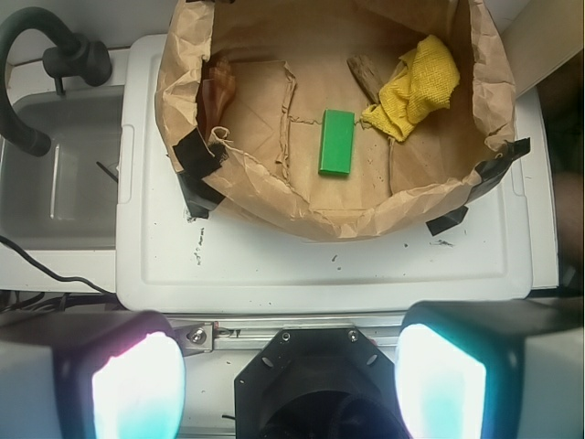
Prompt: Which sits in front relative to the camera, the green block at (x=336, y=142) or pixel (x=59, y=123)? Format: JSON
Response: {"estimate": "green block at (x=336, y=142)"}

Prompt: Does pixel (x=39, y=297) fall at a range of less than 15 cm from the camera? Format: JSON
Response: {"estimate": false}

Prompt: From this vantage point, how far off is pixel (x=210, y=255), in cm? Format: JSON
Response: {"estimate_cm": 28.5}

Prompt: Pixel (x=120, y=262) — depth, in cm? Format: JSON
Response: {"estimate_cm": 28.5}

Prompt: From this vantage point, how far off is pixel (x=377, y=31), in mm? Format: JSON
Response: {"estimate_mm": 280}

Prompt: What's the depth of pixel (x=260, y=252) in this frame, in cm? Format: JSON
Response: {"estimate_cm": 28.5}

